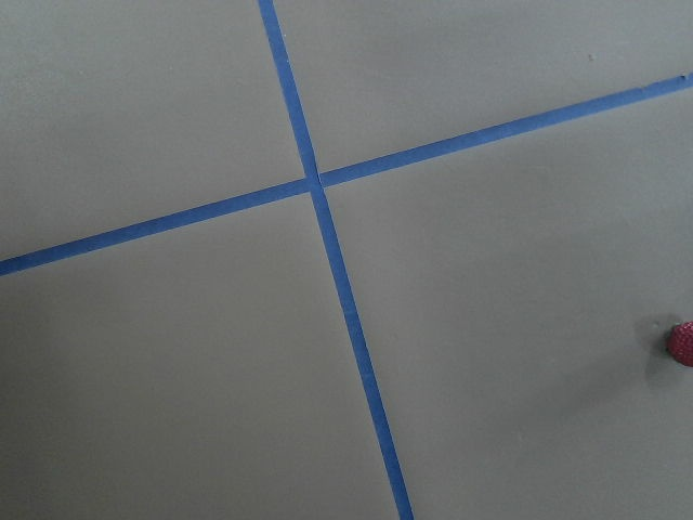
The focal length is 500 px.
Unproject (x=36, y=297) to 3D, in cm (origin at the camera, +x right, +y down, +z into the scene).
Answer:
(-21.5, 2.4, 34.7)

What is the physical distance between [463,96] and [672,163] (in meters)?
0.15

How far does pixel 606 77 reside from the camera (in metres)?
0.34

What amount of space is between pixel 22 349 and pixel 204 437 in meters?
0.14

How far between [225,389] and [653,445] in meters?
0.31

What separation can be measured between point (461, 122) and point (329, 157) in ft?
0.31

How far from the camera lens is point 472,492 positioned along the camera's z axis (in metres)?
0.36

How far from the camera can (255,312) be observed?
349 mm

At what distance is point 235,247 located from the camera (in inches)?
13.67

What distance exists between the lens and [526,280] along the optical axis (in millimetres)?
350

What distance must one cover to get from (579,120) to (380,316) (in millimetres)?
192

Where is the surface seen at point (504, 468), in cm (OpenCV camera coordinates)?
(11.1, 14.6, 35.6)

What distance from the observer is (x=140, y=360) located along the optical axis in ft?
1.15

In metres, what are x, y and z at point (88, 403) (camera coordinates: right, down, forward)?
(-0.181, 0.098, 0.351)

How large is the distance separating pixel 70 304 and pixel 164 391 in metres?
0.09

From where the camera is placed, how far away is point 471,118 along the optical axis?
13.58 inches

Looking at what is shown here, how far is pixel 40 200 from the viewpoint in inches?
13.57

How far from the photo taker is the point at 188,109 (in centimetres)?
34.3
